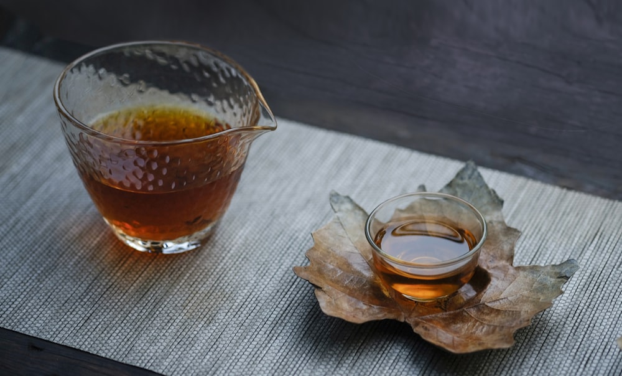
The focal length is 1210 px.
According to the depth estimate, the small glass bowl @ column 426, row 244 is 0.535 m from the camera.
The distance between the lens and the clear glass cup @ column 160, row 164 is 0.532 m.
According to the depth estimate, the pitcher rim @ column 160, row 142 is 0.523 m from the camera.
